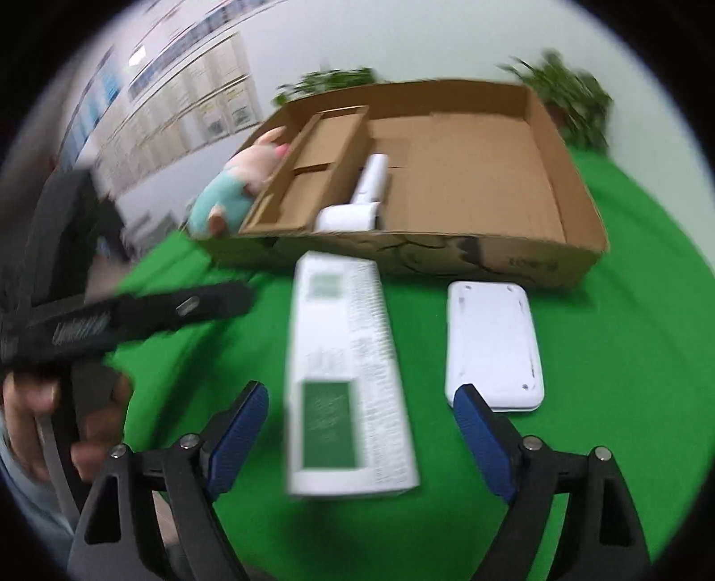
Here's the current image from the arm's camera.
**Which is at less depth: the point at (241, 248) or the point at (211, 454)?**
point at (211, 454)

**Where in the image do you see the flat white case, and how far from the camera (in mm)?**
(491, 344), 161 millimeters

